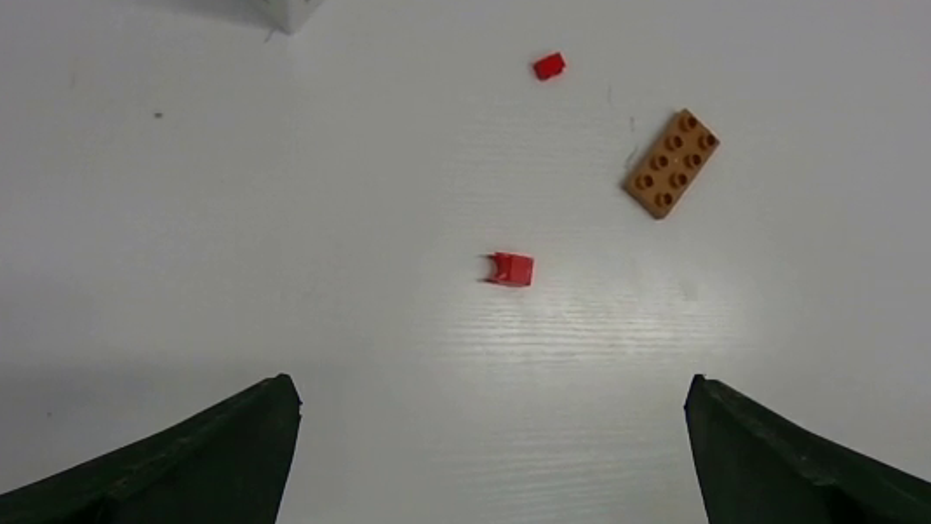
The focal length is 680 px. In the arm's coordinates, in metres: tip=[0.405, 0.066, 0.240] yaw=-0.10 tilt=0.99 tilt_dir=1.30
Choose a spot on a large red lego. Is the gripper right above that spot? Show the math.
Large red lego: at (510, 268)
Going straight down, the gripper lands at: (398, 382)
Offset right in the picture ≈ 0.060 m
Offset up in the picture ≈ 0.062 m
Picture right, in the arm's axes = (cos(yaw), sin(yaw)) = (cos(-0.10), sin(-0.10)) = (0.995, -0.100)
Picture up, in the arm's axes = (-sin(yaw), cos(yaw)) = (0.100, 0.995)
Move = offset right × picture right + offset up × picture up = 0.060 × (0.995, -0.100) + 0.062 × (0.100, 0.995) = (0.066, 0.056) m
Target = tip + move = (0.405, 0.066) + (0.066, 0.056) = (0.471, 0.122) m
Length of the move = √(0.066² + 0.056²) = 0.087 m
Lined up (within 0.02 m)? 0.087 ≥ 0.02, so no
